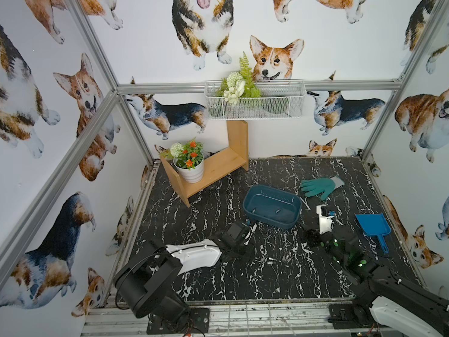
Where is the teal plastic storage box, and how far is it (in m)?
(273, 207), 1.053 m
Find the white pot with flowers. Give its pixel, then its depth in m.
(188, 159), 0.941 m
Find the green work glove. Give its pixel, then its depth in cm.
(312, 187), 109.8 cm
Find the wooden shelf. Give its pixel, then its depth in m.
(218, 166), 1.138 m
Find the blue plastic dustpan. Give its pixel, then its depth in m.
(373, 224), 0.978 m
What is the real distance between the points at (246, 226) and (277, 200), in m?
0.364
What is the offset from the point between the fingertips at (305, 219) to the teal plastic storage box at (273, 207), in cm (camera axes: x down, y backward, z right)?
-1.8, -21.9, -9.6
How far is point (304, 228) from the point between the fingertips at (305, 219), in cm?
9.9
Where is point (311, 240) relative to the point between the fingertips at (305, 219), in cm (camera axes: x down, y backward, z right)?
5.3, 9.4, -0.7
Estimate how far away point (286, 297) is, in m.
0.802
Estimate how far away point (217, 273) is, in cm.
85.6
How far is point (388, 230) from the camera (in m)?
0.949
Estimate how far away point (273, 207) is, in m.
1.044
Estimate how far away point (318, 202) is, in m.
1.067
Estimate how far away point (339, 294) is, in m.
0.808
